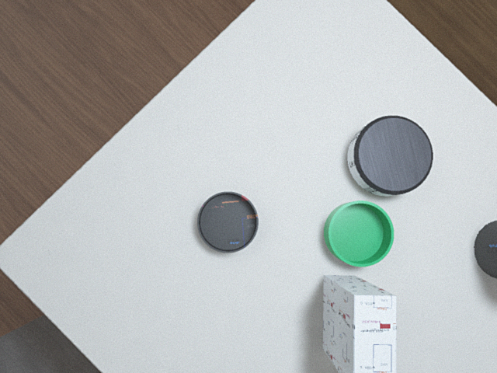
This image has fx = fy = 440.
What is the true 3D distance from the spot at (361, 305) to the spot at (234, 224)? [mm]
about 174mm
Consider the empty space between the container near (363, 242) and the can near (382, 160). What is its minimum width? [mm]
about 13mm
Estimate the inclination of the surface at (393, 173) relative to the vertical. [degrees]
about 90 degrees
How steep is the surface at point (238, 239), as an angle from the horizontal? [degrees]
about 0 degrees
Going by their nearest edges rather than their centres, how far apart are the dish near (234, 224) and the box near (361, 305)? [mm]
about 88mm
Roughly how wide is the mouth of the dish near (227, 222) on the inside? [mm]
about 61mm
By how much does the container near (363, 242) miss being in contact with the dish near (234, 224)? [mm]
about 73mm
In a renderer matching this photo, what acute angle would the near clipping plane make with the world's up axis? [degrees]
about 86 degrees
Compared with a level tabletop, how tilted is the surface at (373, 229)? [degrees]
about 0 degrees
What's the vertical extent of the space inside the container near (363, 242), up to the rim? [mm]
about 25mm
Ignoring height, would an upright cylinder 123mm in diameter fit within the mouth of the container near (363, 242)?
no
